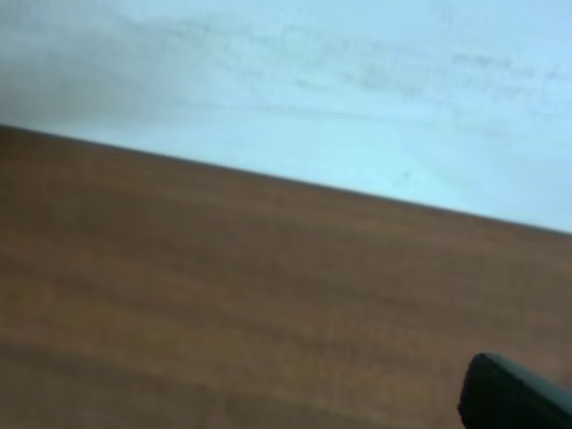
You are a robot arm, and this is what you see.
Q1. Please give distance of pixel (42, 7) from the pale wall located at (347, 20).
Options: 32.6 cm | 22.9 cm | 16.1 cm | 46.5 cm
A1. 16.1 cm

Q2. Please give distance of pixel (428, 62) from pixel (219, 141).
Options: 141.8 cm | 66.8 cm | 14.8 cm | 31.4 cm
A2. 14.8 cm

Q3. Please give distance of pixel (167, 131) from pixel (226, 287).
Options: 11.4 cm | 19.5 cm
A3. 11.4 cm

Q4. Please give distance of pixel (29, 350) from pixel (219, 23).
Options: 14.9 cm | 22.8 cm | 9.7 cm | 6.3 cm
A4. 22.8 cm

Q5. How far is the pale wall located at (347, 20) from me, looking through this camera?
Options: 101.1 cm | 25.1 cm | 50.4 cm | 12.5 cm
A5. 25.1 cm

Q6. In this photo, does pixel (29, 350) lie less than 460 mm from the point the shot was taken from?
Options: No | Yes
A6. Yes

